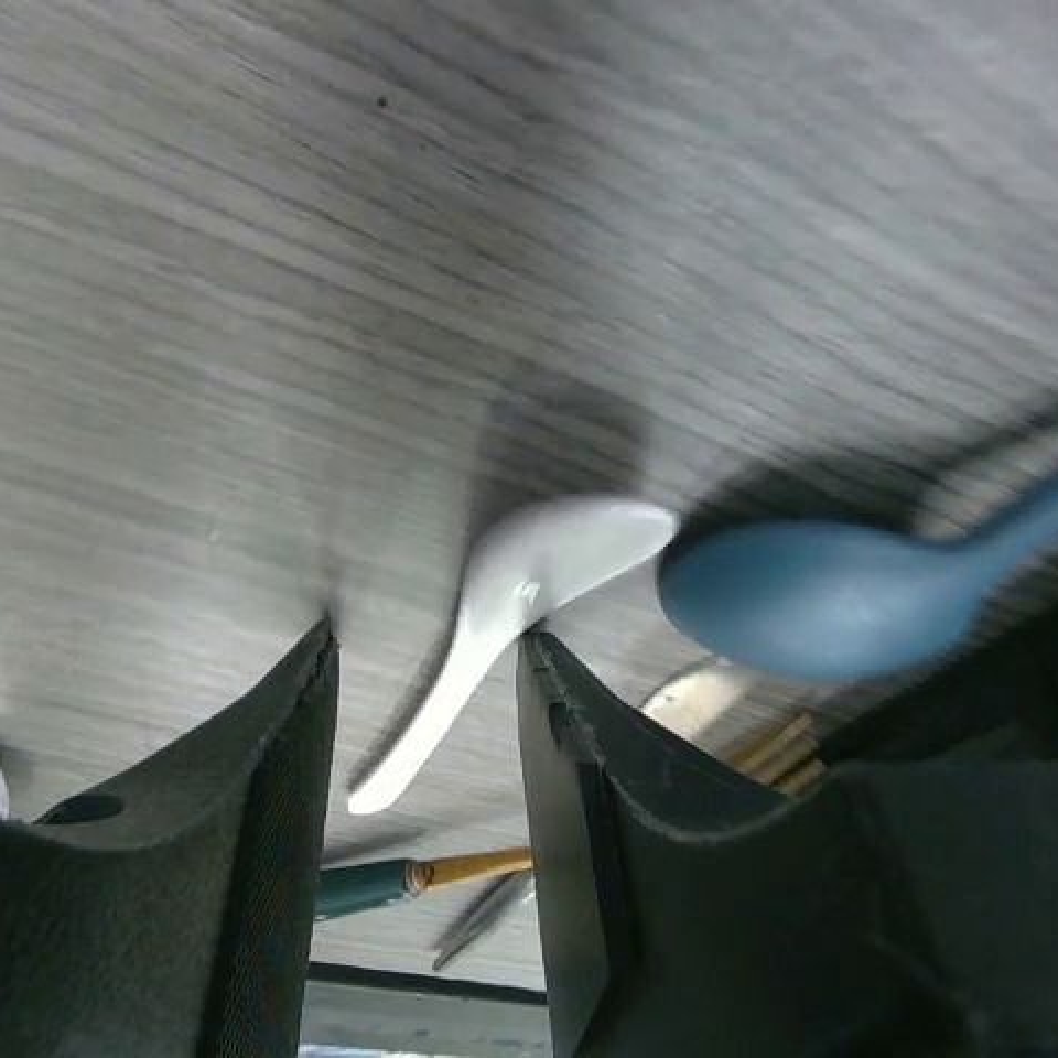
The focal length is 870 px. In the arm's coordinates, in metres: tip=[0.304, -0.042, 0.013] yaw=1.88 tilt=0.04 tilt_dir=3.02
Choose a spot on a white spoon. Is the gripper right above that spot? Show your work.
White spoon: pixel (556, 549)
Spot straight below the gripper: (434, 633)
Gap right in the image ≈ 0.018 m
Gap up in the image ≈ 0.026 m
Image right, in the arm's axes = (cos(yaw), sin(yaw)) = (cos(1.88), sin(1.88)) = (-0.304, 0.953)
Image up, in the arm's axes = (-sin(yaw), cos(yaw)) = (-0.953, -0.304)
Move = gap right · image right + gap up · image up = 0.018 · (-0.304, 0.953) + 0.026 · (-0.953, -0.304) = (-0.030, 0.009) m
Target = tip + move = (0.304, -0.042) + (-0.030, 0.009) = (0.274, -0.033) m
Distance to move = √((-0.030)² + 0.009²) = 0.031 m
Lined up (within 0.02 m)? 0.031 ≥ 0.02, so no
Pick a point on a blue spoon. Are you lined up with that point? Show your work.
Blue spoon: pixel (801, 600)
Spot straight below the gripper: (434, 633)
Gap right in the image ≈ 0.051 m
Gap up in the image ≈ 0.028 m
Image right, in the arm's axes = (cos(yaw), sin(yaw)) = (cos(1.88), sin(1.88)) = (-0.304, 0.953)
Image up, in the arm's axes = (-sin(yaw), cos(yaw)) = (-0.953, -0.304)
Move = gap right · image right + gap up · image up = 0.051 · (-0.304, 0.953) + 0.028 · (-0.953, -0.304) = (-0.042, 0.040) m
Target = tip + move = (0.304, -0.042) + (-0.042, 0.040) = (0.262, -0.002) m
Distance to move = √((-0.042)² + 0.040²) = 0.058 m
Lined up (within 0.02 m)? 0.058 ≥ 0.02, so no
